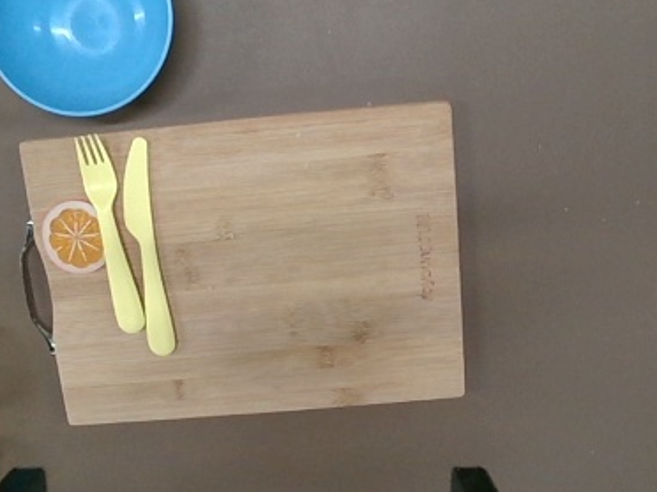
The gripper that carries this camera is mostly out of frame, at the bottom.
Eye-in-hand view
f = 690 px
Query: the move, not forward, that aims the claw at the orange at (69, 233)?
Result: 0.165 m left and 0.023 m up should do it.
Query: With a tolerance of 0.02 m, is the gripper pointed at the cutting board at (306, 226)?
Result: No
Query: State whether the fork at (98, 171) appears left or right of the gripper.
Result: The fork at (98, 171)? left.
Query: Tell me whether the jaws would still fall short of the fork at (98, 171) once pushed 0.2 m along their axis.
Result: Yes
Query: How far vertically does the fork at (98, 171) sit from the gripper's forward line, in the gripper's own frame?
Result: Shift 0.071 m up to line up.
